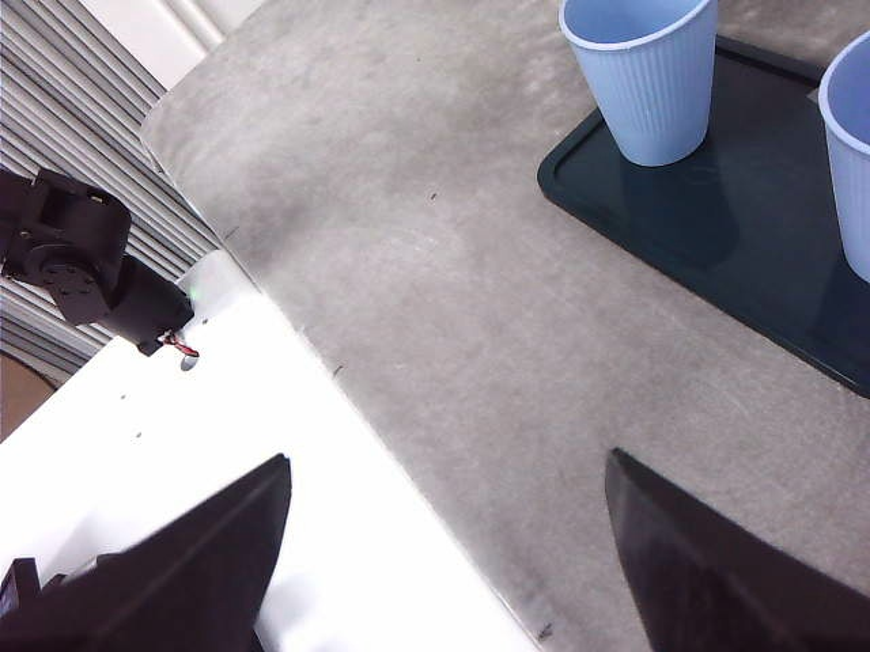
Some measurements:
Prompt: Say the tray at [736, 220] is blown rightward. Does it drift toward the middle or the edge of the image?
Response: the edge

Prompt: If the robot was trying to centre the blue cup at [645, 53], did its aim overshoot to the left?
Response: yes

